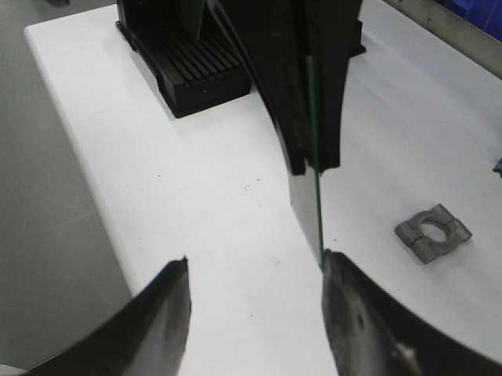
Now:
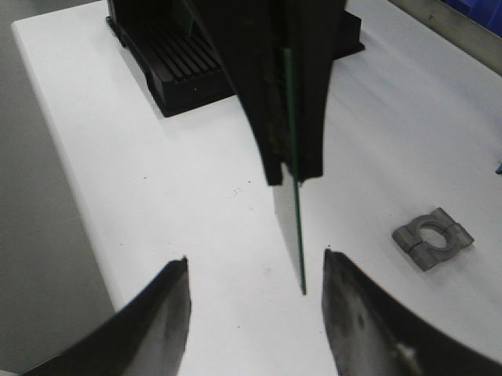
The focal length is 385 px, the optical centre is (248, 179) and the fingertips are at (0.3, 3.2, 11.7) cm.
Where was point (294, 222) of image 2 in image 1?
[314, 210]
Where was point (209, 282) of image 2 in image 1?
[222, 274]
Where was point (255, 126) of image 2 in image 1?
[281, 123]
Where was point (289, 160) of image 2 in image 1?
[311, 152]
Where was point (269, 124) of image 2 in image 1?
[294, 121]
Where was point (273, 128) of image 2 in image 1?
[297, 124]
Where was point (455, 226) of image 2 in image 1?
[454, 222]
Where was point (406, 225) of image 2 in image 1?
[408, 221]
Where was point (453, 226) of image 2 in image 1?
[453, 222]
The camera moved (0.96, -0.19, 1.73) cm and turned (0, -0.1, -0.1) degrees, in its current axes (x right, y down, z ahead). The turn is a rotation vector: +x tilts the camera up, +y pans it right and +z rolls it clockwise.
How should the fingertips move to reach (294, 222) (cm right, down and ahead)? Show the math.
In image 1: (314, 210)
Lens distortion: small
Without the rotation = (314, 210) rotated by (0, 0.1, 0.1) degrees = (315, 210)
Disparity in x = 315 - 294 = 21 px
Pixels from centre = 315 - 248 = 67 px
Depth = (focal length * move right - pixels from centre * move ahead) / disparity = (385 * 0.96 - 67 * 1.73) / 21 = (369.6 - 115.91) / 21 = 253.69 / 21 = 12.1 cm
Right of the camera = (x - centre x) * depth / focal length = (294 - 248) * 12.1 / 385 = 1.4 cm
Down from the camera = (y - centre y) * depth / focal length = (222 - 179) * 12.1 / 385 = 1.4 cm
From the fingertips = (right, down, depth) - fingertips = (1.4, 1.4, 12.1) - (0.3, 3.2, 11.7) = (1.1, -1.8, 0.4) cm
Would closing now pinch that exact spot? maybe
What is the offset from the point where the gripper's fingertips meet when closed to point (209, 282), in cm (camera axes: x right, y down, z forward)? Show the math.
In image 1: (222, 274)
Lens distortion: small
Without the rotation = (222, 274) rotated by (0, 0.1, 0.1) degrees = (223, 274)
Disparity in x = 223 - 209 = 14 px
Pixels from centre = 223 - 248 = -25 px
Depth = (focal length * move right - pixels from centre * move ahead) / disparity = (385 * 0.96 - (-25) * 1.73) / 14 = (369.6 - (-43.25)) / 14 = 412.85 / 14 = 29.5 cm
Right of the camera = (x - centre x) * depth / focal length = (209 - 248) * 29.5 / 385 = -3.0 cm
Down from the camera = (y - centre y) * depth / focal length = (282 - 179) * 29.5 / 385 = 7.9 cm
From the fingertips = (right, down, depth) - fingertips = (-3.0, 7.9, 29.5) - (0.3, 3.2, 11.7) = (-3.3, 4.7, 17.8) cm
Would closing now pinch that exact spot? no
